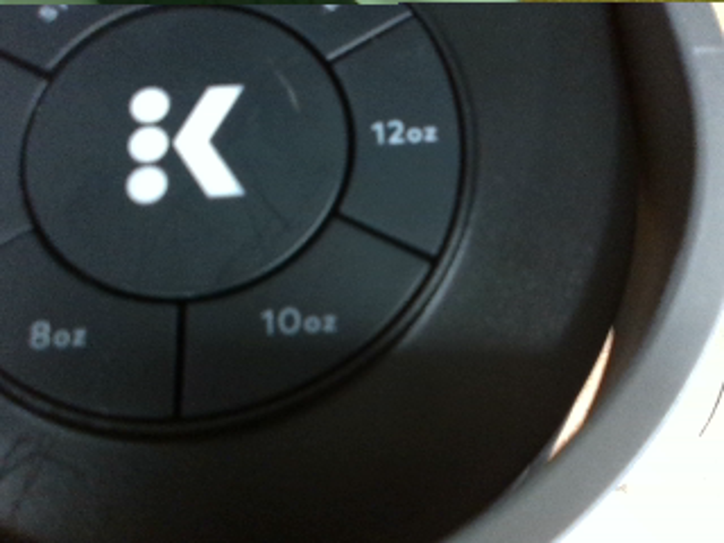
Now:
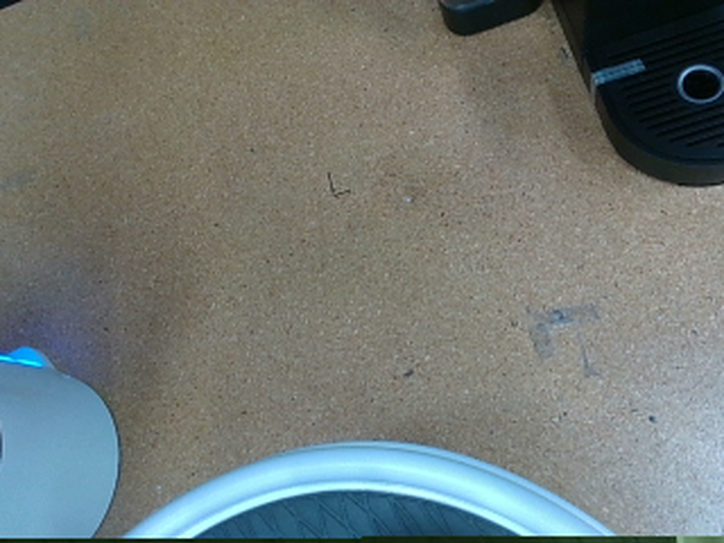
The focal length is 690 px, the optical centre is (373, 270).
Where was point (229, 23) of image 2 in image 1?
out of view
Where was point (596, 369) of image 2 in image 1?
out of view
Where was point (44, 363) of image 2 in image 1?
out of view
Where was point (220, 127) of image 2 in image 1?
out of view
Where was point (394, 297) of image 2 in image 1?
out of view
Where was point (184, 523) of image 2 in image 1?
out of view
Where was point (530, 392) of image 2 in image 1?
out of view
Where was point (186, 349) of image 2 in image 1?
out of view
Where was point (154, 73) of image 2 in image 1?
out of view
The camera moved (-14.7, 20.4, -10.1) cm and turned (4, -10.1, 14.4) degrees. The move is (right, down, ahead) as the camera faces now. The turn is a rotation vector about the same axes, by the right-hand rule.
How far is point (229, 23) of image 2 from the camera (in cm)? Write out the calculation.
Same point in image 1: out of view, so can't triangulate
Estimated depth ≈ 59.6 cm
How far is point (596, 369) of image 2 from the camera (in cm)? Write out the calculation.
Same point in image 1: out of view, so can't triangulate
Estimated depth ≈ 43.0 cm
